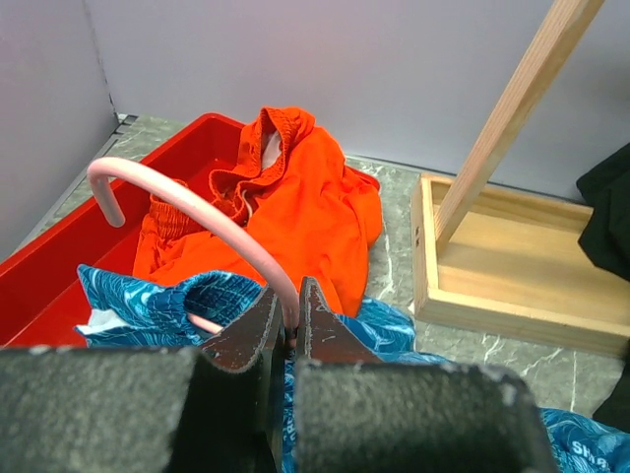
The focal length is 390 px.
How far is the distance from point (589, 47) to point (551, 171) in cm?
22.4

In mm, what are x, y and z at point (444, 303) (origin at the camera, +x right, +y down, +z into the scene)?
(157, 77, 461)

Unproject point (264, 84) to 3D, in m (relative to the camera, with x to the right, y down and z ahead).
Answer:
(-0.082, -0.256, 0.635)

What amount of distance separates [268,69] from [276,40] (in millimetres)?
48

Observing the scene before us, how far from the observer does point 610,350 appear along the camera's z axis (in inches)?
19.17

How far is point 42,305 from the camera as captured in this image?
43.1 centimetres

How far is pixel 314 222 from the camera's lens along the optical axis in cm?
50.1

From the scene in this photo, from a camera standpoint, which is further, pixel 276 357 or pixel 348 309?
pixel 348 309

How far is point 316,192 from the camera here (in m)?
0.51

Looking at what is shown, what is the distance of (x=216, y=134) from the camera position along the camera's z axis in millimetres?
597

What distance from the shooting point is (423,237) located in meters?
0.53

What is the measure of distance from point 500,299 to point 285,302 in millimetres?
500

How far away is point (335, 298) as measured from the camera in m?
0.40

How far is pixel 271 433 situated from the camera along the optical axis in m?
0.07

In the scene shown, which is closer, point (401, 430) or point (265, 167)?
point (401, 430)

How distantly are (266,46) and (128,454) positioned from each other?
64.3 centimetres

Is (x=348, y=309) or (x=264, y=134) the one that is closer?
(x=348, y=309)
